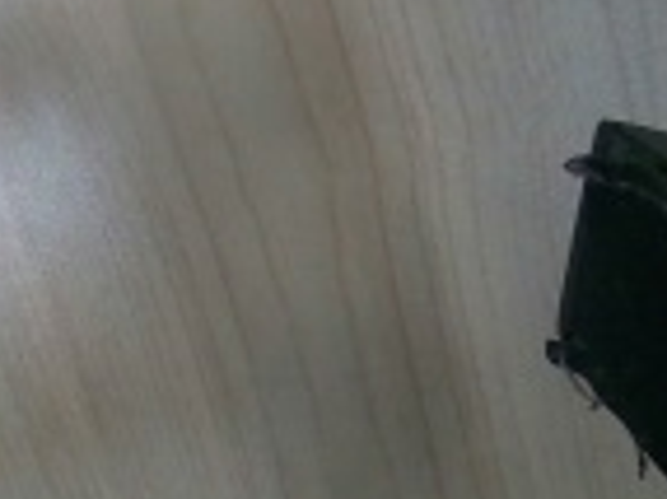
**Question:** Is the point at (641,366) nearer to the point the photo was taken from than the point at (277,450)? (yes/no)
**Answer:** Yes

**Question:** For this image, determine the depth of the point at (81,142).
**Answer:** Close to 13.5 cm.

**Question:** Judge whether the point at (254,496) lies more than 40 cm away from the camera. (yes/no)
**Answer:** No

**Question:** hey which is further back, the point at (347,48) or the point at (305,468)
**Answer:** I'd go with the point at (305,468).

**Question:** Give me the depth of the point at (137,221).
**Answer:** Approximately 14.0 cm.

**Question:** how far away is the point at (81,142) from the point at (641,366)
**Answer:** Straight line: 7.4 cm.

